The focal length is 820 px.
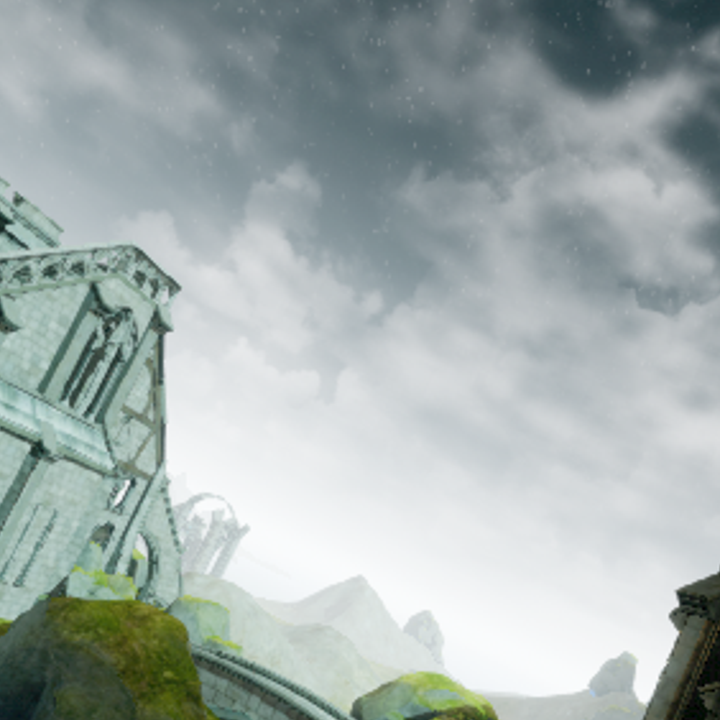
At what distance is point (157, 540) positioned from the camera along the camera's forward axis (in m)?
42.4

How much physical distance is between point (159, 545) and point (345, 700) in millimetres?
39739

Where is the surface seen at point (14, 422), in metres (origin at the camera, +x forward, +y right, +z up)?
(28.03, -11.68, -2.37)

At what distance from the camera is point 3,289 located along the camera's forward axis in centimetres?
2706

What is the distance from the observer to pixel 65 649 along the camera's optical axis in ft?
55.0

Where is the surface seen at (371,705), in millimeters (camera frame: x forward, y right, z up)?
(35478, 541, -16081)

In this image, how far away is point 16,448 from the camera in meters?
27.9

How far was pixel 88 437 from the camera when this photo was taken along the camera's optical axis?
31.0 m

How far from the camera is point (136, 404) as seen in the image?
127ft

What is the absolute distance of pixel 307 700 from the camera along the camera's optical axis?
32979mm

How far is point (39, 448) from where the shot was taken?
93.0 ft

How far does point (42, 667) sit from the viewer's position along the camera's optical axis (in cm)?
1658

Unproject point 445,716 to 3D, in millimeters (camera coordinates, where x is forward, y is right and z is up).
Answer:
(34771, 3898, -16290)
